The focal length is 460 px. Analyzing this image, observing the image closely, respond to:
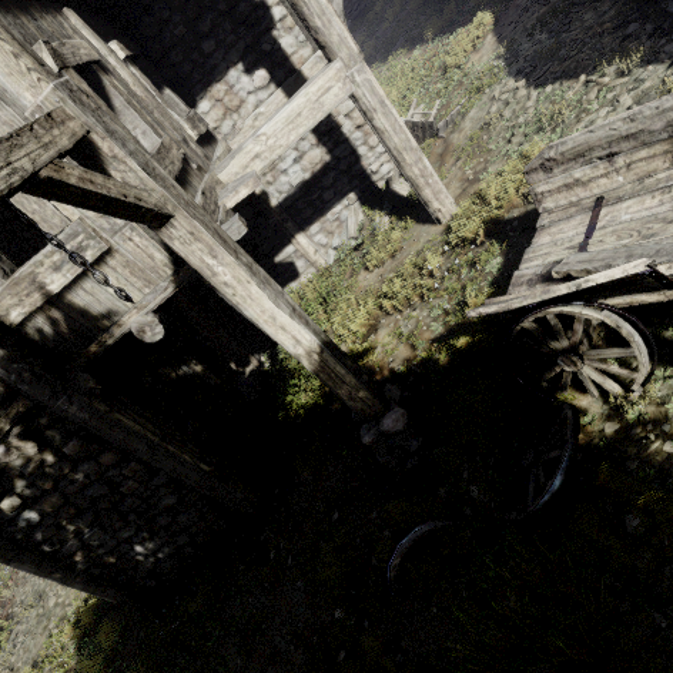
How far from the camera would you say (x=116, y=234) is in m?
4.73

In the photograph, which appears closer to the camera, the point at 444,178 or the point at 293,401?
the point at 293,401

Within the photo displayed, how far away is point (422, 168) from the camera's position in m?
7.10

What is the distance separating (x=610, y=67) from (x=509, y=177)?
2043 mm

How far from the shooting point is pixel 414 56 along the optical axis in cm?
1321

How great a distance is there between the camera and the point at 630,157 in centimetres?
413

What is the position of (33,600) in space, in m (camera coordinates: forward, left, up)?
(10.87, 7.10, -6.28)

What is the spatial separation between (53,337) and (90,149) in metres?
2.73

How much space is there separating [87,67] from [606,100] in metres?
6.48

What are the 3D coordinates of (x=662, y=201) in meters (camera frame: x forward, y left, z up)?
(3.86, -2.84, 1.16)

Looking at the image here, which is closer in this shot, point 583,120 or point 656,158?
point 656,158

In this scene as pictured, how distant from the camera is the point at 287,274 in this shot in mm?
10145

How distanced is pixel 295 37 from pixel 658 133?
631cm

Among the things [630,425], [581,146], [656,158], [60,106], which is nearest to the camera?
[60,106]

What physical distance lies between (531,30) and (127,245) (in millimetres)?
8791

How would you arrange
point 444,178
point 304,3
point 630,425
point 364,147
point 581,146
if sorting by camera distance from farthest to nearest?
point 364,147
point 444,178
point 304,3
point 581,146
point 630,425

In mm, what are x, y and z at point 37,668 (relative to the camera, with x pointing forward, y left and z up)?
(8804, 5758, -6452)

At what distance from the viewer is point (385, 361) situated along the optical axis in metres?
6.59

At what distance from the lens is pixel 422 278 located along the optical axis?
23.4 ft

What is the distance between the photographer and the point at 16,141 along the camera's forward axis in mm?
2456

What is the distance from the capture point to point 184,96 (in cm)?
835

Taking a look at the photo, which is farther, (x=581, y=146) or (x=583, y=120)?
(x=583, y=120)

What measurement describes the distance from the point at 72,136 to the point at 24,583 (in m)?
13.5
